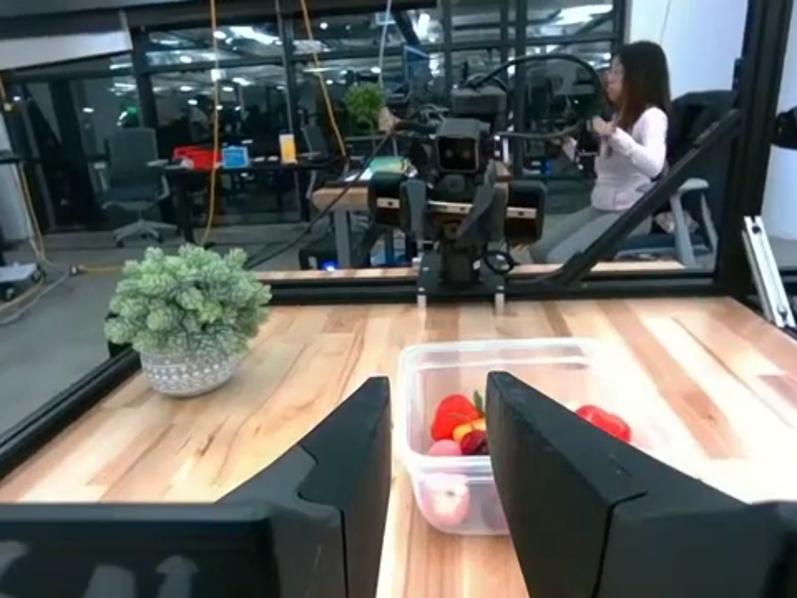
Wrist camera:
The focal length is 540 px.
Q: Moving forward 34 cm along where it's aimed, does the hand stay short of the produce at (455, 409)?
A: no
Q: Lateral offset direction of the produce at (455, 409) relative to the TCP: left or right? Reply in plain English.
A: Relative to the end effector, the produce at (455, 409) falls on the right.
Q: What's the image-vertical offset of the produce at (455, 409) from the gripper's line in the wrist camera? Reply in plain English.
A: Relative to where the jaws point in the wrist view, the produce at (455, 409) is 16.1 cm down.
